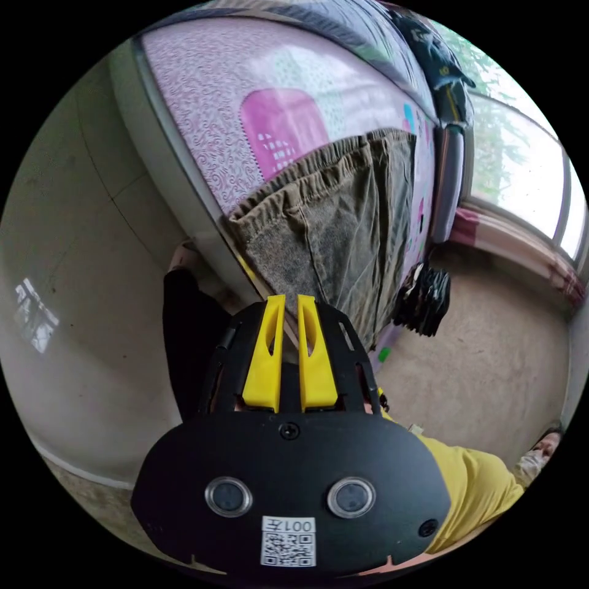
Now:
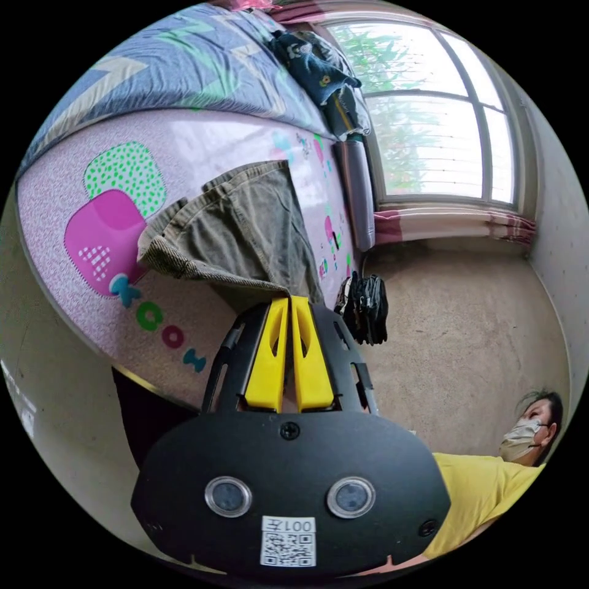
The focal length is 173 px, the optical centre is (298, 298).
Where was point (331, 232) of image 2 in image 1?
[421, 214]
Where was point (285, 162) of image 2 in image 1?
[414, 136]
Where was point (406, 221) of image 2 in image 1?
[482, 229]
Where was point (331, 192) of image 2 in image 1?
[428, 174]
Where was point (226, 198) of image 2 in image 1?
[384, 153]
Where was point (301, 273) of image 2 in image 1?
[398, 245]
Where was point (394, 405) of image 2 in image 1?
[415, 398]
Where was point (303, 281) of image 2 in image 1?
[396, 253]
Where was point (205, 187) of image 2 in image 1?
[369, 134]
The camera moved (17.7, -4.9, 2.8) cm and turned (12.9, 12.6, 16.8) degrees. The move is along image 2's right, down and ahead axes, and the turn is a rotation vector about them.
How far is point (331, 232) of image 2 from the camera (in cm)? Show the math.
Same point in image 1: (421, 214)
Lens distortion: too large to triangulate
Depth by eye ≈ 100.8 cm
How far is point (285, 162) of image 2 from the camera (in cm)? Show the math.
Same point in image 1: (414, 136)
Lens distortion: too large to triangulate
Depth by eye ≈ 48.3 cm
